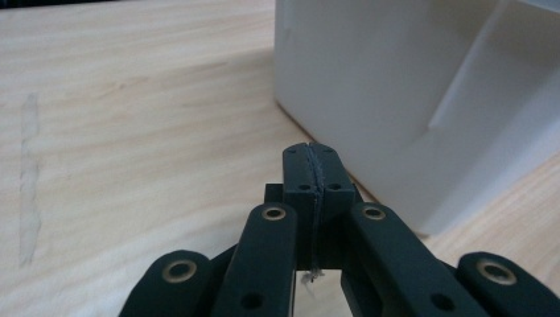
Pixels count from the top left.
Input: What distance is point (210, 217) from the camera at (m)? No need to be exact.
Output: 0.16 m.
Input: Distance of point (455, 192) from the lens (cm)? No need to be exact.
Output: 13 cm.
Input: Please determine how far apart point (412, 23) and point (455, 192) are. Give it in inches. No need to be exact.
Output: 3 in.
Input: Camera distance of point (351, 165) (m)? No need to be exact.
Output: 0.18 m.
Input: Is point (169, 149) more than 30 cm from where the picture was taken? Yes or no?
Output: No.
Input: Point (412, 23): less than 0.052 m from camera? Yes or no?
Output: No.
